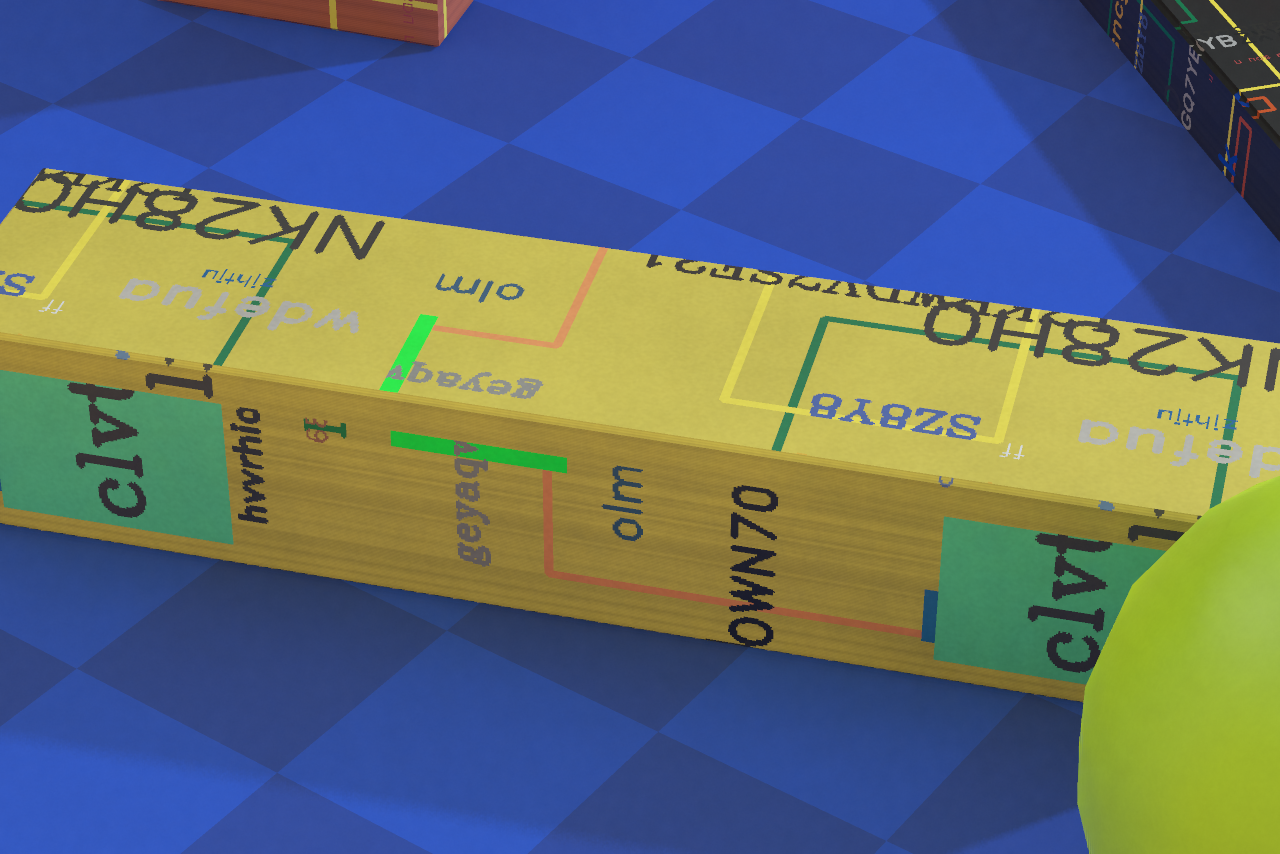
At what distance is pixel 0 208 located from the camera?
56.7cm

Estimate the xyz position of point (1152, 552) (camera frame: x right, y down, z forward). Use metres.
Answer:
(0.069, 0.017, 0.445)

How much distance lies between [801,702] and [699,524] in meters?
0.029

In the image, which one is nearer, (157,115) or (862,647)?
(862,647)

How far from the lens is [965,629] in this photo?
0.461m

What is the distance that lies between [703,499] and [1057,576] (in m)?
0.050

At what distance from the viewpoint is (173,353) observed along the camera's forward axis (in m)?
0.470

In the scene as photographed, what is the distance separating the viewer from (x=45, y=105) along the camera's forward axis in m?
0.595

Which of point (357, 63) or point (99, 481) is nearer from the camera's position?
point (99, 481)

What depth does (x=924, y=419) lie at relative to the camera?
458 millimetres

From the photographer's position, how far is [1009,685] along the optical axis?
0.464 m

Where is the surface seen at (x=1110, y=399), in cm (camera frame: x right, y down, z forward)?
(6.6, -0.4, 46.2)

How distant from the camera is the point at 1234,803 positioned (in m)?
0.369

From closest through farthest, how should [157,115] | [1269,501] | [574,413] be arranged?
1. [1269,501]
2. [574,413]
3. [157,115]

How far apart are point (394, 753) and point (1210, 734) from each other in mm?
129

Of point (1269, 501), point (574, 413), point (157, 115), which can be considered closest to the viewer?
point (1269, 501)

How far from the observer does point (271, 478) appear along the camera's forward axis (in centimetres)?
47.6

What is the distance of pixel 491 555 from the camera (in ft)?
1.556

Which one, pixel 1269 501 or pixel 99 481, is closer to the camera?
pixel 1269 501

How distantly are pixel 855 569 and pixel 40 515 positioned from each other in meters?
0.124

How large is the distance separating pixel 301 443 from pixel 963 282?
0.432 feet

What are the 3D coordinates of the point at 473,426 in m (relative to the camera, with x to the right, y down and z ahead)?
(-0.023, 0.000, 0.461)

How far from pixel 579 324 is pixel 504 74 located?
0.139 metres
